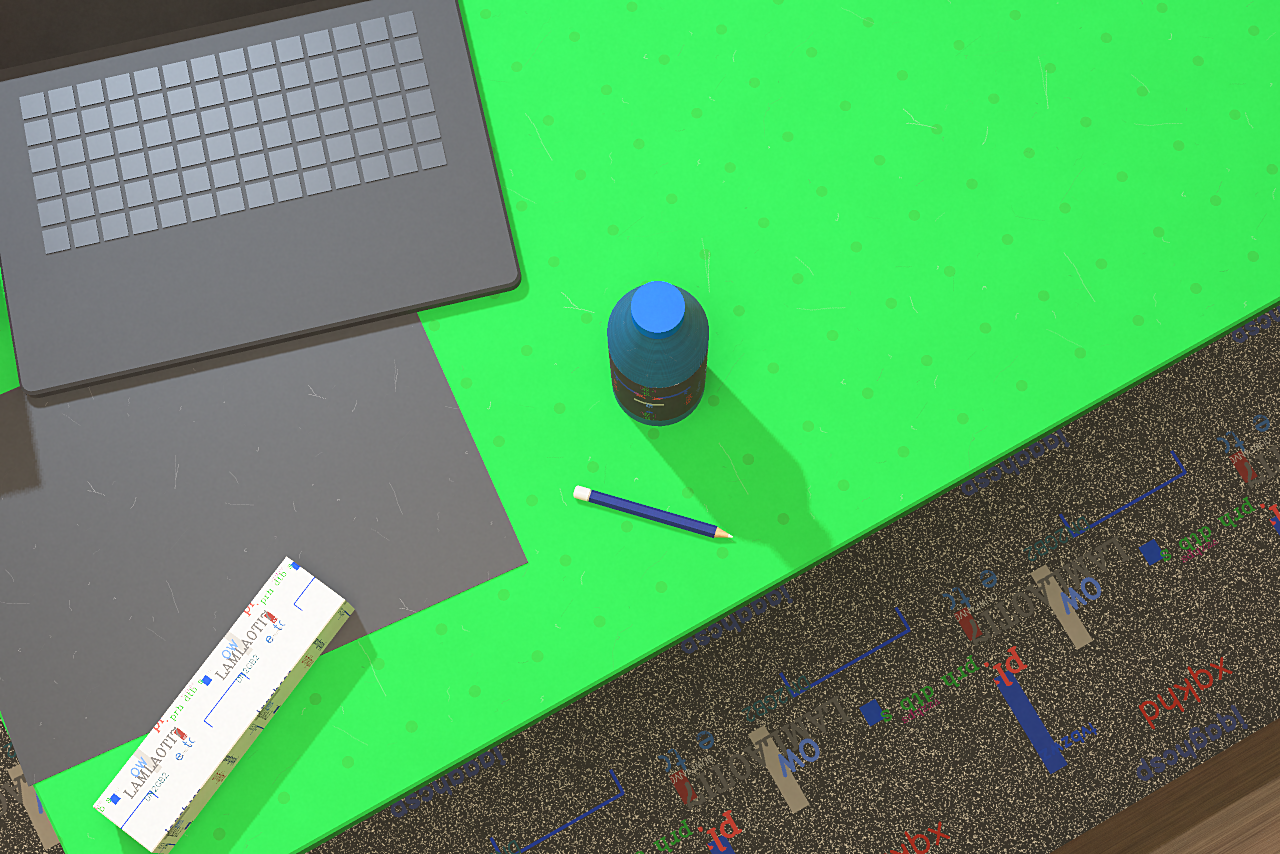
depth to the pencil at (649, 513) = 1.20 m
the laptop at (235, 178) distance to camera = 1.25 m
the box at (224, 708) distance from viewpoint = 1.14 m
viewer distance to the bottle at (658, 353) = 1.10 m
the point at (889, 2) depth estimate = 1.29 m
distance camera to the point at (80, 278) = 1.24 m
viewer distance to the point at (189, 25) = 1.27 m
